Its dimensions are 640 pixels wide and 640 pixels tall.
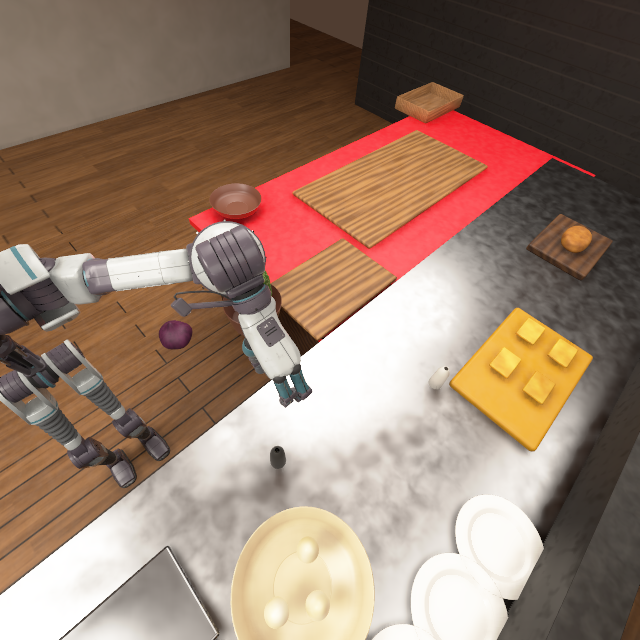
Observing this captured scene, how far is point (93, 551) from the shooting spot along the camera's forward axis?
0.961 metres

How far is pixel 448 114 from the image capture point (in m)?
2.850

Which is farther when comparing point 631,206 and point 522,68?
point 522,68

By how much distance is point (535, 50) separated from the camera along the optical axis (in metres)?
3.127

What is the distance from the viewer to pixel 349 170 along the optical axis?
2227mm

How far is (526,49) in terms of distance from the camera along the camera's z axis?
3168mm

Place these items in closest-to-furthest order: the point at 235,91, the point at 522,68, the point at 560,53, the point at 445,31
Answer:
the point at 560,53
the point at 522,68
the point at 445,31
the point at 235,91

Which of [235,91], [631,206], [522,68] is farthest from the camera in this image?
[235,91]

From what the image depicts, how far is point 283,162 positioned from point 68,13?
2.403m

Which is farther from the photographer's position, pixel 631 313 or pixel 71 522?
pixel 71 522

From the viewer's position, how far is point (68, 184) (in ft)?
11.028

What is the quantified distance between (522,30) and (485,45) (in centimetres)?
33.7

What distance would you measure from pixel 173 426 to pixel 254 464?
1197 mm

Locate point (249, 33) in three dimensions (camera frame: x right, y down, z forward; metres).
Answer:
(-0.941, -3.825, 4.652)

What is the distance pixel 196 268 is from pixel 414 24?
178.30 inches

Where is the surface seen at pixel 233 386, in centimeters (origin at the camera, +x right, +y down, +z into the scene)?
(-56.4, 43.4, 227.2)

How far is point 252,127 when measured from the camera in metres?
4.237

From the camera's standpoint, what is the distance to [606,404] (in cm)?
133.3

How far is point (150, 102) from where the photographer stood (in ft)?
14.194

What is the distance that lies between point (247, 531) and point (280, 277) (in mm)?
1044

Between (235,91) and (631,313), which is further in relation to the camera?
(235,91)

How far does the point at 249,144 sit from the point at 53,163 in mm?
2000

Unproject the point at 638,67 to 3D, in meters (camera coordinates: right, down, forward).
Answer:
(2.504, -1.985, 2.739)
